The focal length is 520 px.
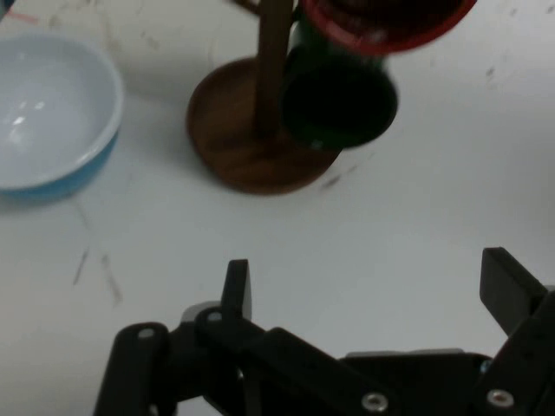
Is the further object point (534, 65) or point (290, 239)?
point (534, 65)

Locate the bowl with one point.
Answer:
(52, 113)

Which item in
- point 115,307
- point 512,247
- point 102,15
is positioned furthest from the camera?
point 102,15

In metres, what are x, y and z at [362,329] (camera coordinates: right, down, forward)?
(0.066, 0.096, 0.409)

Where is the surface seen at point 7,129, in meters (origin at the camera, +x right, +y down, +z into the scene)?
(-0.227, -0.065, 0.444)

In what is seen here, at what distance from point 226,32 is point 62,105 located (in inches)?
6.99

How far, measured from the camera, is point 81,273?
40.5cm

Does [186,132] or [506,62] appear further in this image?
[506,62]

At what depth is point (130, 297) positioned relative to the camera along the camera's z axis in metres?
0.401

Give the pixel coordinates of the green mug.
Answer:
(338, 99)

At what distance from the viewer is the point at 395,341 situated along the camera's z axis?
0.408m

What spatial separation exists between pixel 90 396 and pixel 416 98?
0.390 meters

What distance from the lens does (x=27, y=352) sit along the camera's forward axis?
375 mm

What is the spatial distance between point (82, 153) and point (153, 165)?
0.071m

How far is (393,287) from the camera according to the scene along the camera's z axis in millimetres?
428

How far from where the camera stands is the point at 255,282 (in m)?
0.415

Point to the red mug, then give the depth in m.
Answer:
(390,17), 0.286 m

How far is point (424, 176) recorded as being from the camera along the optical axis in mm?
480

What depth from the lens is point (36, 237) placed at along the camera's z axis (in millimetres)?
414

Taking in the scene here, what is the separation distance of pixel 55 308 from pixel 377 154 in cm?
30.0
